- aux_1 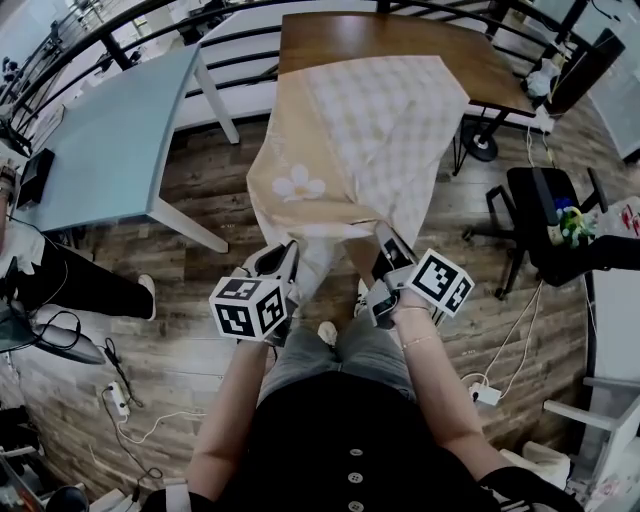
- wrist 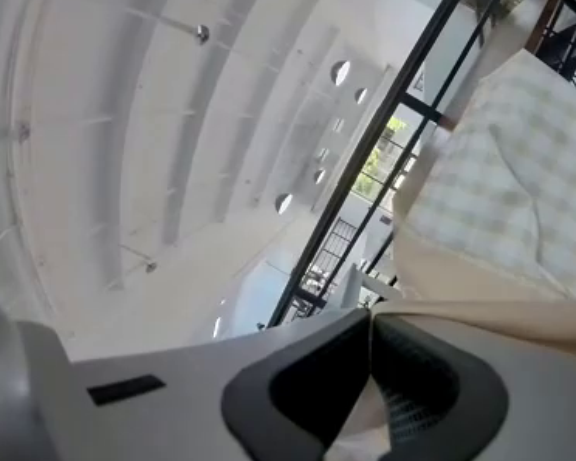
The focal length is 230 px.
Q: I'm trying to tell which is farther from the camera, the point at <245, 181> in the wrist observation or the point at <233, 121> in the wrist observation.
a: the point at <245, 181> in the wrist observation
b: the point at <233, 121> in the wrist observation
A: a
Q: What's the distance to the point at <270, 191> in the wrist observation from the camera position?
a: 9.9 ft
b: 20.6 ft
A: b
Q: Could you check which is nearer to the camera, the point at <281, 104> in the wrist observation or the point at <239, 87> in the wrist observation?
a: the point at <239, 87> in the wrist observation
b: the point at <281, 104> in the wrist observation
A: a
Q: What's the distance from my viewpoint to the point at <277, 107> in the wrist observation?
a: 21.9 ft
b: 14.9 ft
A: b
